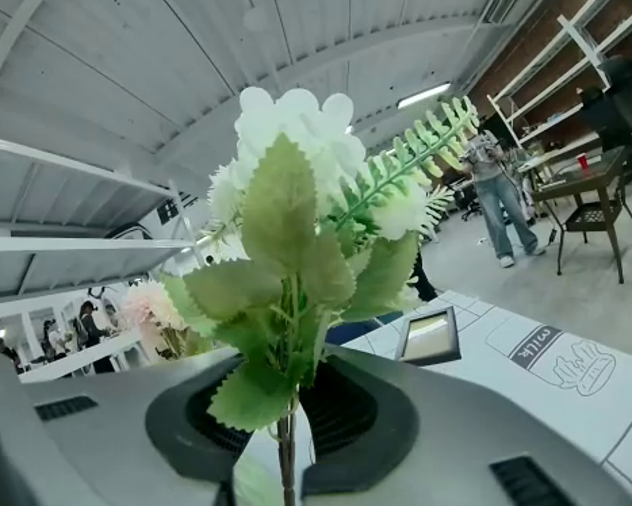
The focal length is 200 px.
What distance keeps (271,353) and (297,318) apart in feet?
0.069

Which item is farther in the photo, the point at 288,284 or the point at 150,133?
the point at 150,133

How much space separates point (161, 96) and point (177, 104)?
0.209m

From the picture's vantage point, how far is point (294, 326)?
0.265ft

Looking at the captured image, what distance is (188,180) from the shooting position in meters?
2.497

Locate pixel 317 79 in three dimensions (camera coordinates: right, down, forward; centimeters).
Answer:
(8.7, -216.9, 207.7)

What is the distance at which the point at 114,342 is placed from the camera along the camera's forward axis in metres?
0.519

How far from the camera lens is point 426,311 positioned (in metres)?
0.483

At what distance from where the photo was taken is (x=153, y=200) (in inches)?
46.46

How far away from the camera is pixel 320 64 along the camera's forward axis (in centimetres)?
169.3

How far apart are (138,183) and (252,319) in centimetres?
143.4

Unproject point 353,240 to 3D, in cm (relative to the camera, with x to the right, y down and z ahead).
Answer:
(1.7, -0.6, 9.2)

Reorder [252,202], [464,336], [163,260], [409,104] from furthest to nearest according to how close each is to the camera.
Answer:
[409,104] > [163,260] > [464,336] > [252,202]

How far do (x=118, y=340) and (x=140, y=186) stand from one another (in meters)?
0.928

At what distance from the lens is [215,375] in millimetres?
63

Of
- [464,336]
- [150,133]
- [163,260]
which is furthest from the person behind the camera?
[150,133]

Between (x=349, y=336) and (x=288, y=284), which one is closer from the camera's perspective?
(x=288, y=284)

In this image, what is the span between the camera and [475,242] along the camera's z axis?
2.853 metres

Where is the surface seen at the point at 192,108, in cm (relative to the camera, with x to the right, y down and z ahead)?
(-126.6, -154.0, 162.2)

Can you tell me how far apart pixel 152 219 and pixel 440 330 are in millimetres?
2125

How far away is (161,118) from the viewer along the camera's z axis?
147.6 cm

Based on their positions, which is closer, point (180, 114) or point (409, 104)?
point (180, 114)

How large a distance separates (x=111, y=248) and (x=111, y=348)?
44.3 cm
